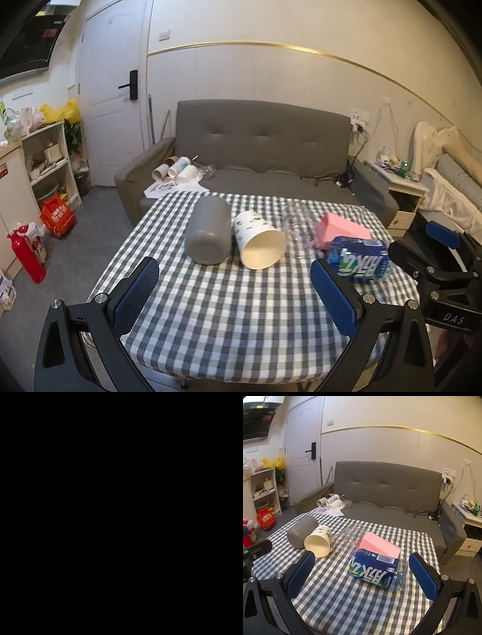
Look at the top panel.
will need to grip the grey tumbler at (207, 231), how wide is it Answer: Side to side, the width of the grey tumbler at (207, 231) is about 68 millimetres.
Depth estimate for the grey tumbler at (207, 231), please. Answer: From the lens, the grey tumbler at (207, 231) is about 252 millimetres away.
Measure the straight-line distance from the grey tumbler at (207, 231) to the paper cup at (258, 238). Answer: The estimated distance from the paper cup at (258, 238) to the grey tumbler at (207, 231) is 73 millimetres.
